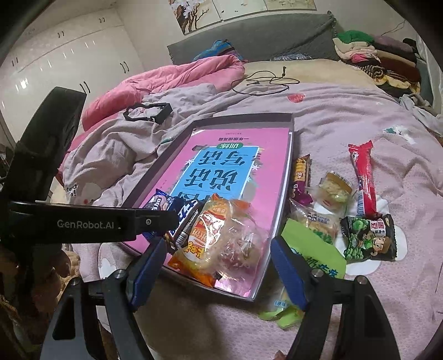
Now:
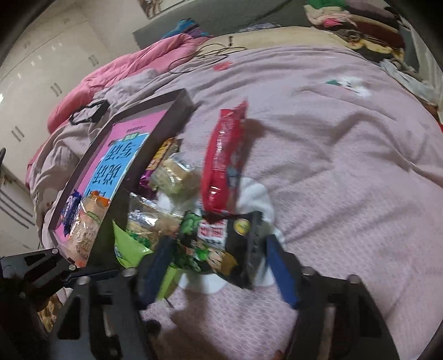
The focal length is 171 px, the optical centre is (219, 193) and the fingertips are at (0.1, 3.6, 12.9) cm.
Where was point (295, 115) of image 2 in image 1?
[389, 157]
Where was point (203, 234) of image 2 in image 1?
[374, 228]
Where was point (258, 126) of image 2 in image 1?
[372, 161]
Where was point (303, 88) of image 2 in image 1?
[381, 135]
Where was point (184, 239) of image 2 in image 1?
[359, 234]
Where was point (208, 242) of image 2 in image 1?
[376, 232]
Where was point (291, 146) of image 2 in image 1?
[390, 177]
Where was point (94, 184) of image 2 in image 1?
[190, 186]
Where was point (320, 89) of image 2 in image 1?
[390, 138]
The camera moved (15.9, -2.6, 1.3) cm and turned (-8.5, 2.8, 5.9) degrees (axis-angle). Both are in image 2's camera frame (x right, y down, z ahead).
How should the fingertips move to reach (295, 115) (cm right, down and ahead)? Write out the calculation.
In image 1: (389, 157)
Lens distortion: too large to triangulate
Estimated depth ≈ 13.8 cm
Right of the camera ≈ 7.2 cm
Down from the camera ≈ -7.5 cm
From the fingertips = (right, down, depth) - fingertips = (7.2, -7.5, 13.8) - (0.1, 3.6, 12.9) = (7.1, -11.1, 0.9) cm
Between the fingers? no
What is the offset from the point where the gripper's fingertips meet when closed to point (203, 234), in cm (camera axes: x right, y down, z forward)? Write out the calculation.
In image 1: (374, 228)
Lens distortion: too large to triangulate
Estimated depth ≈ 11.0 cm
Right of the camera = (x - centre x) * depth / focal length = (203 - 219) * 11.0 / 171 = -1.0 cm
Down from the camera = (y - centre y) * depth / focal length = (234 - 193) * 11.0 / 171 = 2.6 cm
From the fingertips = (right, down, depth) - fingertips = (-1.0, 2.6, 11.0) - (0.1, 3.6, 12.9) = (-1.1, -1.0, -1.9) cm
Between the fingers? maybe
